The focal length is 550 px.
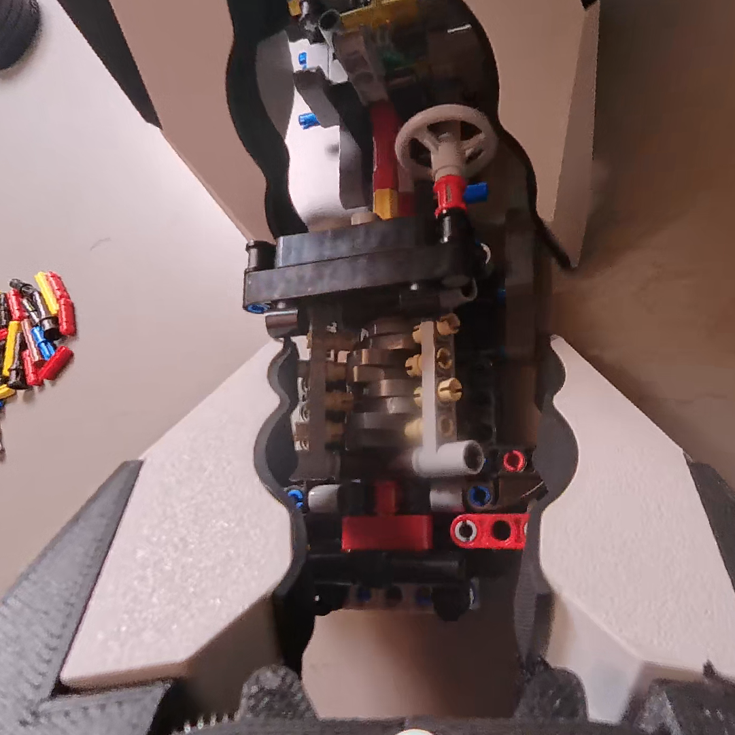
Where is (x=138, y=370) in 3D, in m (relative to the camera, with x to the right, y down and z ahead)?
(-0.085, 0.002, 0.217)

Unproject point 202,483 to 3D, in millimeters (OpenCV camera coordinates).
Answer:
(-26, 19, 89)

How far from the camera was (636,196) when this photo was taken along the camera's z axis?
150mm

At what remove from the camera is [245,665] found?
0.067 metres

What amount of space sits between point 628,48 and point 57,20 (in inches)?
10.67

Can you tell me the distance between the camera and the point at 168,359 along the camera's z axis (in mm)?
212

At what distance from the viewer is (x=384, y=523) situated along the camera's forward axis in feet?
0.420

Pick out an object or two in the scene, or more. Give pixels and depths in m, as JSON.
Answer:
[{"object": "white steering wheel", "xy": [443, 144], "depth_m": 0.128}, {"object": "partly built Lego car chassis", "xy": [366, 261], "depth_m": 0.123}]

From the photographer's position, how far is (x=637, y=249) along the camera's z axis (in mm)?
147

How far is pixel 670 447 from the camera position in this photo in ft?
0.294

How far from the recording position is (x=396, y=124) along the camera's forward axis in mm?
158

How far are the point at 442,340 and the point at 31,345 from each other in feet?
0.614

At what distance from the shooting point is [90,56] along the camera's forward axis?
0.272m
